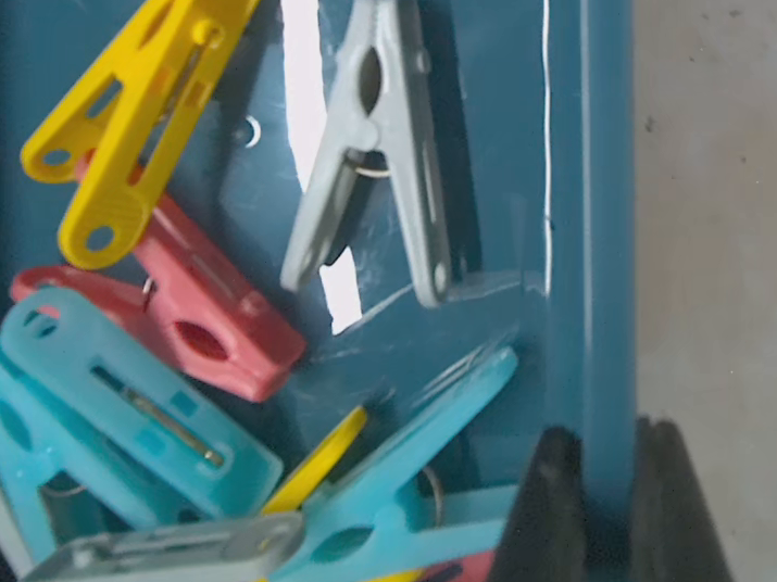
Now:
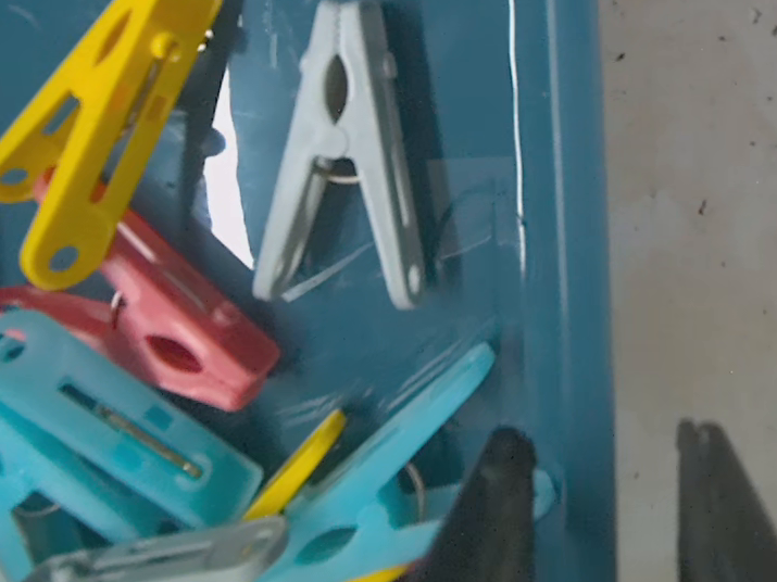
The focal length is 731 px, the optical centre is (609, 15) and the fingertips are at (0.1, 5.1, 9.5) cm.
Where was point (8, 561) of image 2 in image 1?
[32, 539]
